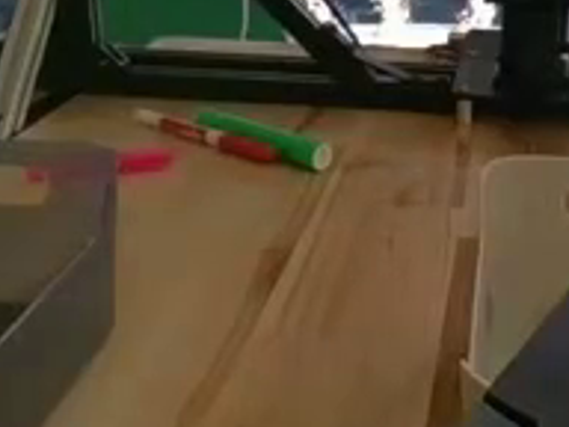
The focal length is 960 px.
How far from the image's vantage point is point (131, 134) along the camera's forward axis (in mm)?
726

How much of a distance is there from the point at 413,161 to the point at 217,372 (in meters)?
0.265

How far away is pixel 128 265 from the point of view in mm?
543

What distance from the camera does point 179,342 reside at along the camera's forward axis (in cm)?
46.8

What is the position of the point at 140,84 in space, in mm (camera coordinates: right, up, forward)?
(-107, 102, 802)

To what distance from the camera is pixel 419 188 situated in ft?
2.037

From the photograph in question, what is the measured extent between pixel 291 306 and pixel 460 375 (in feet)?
0.334

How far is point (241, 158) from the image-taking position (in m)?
0.677

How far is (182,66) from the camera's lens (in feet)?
2.679

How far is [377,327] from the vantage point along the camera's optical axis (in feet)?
1.533

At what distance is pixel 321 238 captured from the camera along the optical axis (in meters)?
0.560

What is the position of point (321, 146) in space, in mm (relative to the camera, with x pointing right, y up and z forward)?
(27, 44, 653)

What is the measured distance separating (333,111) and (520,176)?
1.117 feet

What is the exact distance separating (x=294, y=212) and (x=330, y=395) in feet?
0.633

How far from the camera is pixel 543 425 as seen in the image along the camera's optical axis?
0.068 meters

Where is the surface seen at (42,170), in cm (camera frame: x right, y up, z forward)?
(-10.5, 2.0, 47.6)
